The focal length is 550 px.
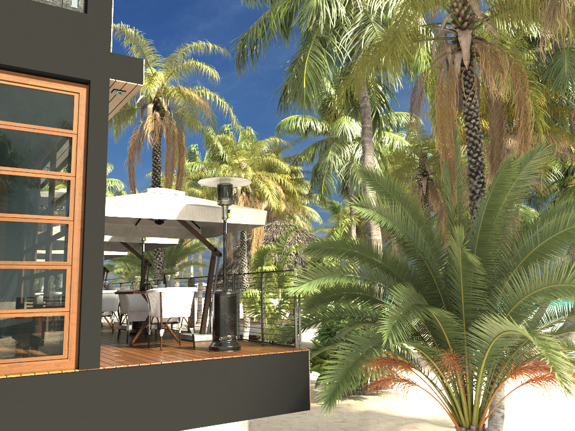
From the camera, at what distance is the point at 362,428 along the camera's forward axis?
32.3 ft

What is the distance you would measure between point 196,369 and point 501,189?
415cm

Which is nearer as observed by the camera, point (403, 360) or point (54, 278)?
point (54, 278)

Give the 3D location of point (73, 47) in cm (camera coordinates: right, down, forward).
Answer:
(-222, -174, 565)

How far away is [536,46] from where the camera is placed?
2203 cm

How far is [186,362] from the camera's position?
590cm

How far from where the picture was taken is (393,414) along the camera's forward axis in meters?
11.0

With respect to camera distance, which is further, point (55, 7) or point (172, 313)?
point (172, 313)

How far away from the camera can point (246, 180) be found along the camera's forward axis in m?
7.12

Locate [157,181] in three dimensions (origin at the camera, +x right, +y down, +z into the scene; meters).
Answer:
(-5.18, -1.37, 21.84)

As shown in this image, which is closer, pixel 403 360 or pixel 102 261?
pixel 102 261

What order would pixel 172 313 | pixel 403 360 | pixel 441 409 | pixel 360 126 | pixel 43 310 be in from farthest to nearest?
pixel 360 126
pixel 441 409
pixel 403 360
pixel 172 313
pixel 43 310

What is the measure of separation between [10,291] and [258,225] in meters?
3.74

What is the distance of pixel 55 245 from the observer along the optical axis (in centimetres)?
542

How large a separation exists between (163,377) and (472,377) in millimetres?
4273

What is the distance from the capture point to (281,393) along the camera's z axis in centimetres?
648

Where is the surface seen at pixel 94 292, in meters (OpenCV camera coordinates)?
(-1.92, 0.77, 5.47)

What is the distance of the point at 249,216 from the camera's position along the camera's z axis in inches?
306

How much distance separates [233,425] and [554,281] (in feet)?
13.1

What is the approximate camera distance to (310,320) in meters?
7.70

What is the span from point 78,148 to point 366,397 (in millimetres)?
9827

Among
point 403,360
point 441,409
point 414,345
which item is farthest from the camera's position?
point 441,409

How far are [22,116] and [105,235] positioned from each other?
15.9 ft
